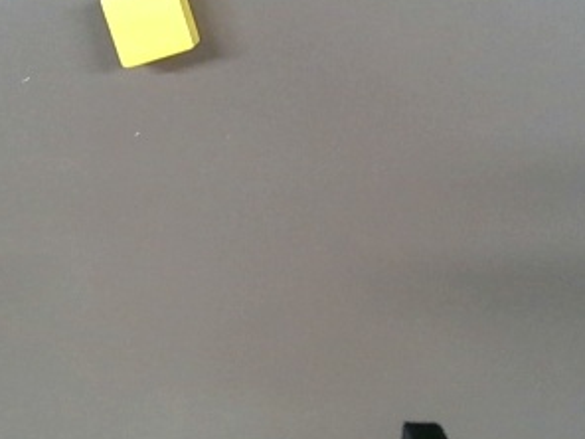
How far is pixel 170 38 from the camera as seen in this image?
487 millimetres

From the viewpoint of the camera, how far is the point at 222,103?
548 millimetres

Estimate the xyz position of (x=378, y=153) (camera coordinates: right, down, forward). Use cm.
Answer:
(6.2, -4.9, 56.1)

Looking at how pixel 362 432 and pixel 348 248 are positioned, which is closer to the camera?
pixel 348 248

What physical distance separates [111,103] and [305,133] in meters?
0.14

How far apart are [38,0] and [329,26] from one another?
8.16 inches

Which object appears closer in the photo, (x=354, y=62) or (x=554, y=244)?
(x=354, y=62)

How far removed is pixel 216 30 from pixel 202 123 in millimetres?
68

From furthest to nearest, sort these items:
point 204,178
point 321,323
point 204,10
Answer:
point 321,323
point 204,178
point 204,10

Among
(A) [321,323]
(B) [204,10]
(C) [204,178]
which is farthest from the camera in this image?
(A) [321,323]

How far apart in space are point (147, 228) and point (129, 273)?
40mm

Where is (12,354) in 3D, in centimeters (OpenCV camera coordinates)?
(-22.5, 10.8, 60.6)

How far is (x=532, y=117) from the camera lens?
55.5 cm

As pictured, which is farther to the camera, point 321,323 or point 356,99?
point 321,323

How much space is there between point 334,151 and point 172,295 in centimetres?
16.7

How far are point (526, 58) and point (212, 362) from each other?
328 millimetres

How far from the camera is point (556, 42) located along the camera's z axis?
54.0cm

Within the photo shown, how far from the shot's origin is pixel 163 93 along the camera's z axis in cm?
54.5

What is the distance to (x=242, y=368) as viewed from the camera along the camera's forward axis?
0.61 metres

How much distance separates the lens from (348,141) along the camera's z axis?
55.8cm

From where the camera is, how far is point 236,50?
536 millimetres

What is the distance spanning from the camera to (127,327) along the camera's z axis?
0.60 m

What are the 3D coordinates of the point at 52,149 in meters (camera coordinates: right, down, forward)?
(-0.179, -0.052, 0.556)
